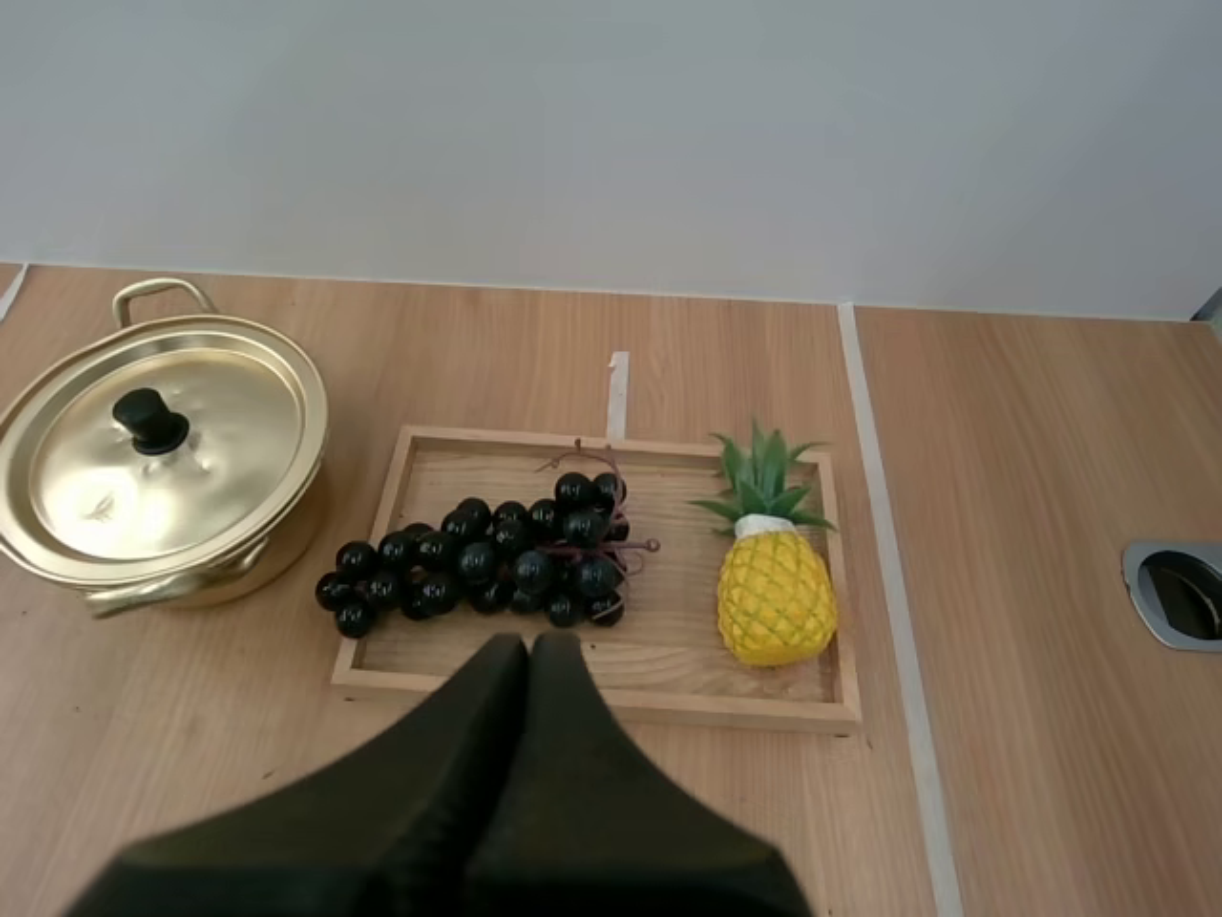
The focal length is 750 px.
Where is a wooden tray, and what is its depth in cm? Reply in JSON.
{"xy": [663, 667], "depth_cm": 38.8}
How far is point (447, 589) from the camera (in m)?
0.36
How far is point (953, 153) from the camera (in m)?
0.44
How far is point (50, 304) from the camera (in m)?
0.54
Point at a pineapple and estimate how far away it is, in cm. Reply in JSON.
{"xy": [774, 587], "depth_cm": 35.2}
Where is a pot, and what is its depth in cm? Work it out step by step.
Pixel: (163, 449)
Endpoints: (82, 594), (255, 323)
Apparent size = sqrt((255 - 82)^2 + (594 - 323)^2) = 322 px
Real size ≈ 17.0 cm
Depth = focal length * real size / apparent size = 750 * 17.0 / 322 = 39.6 cm
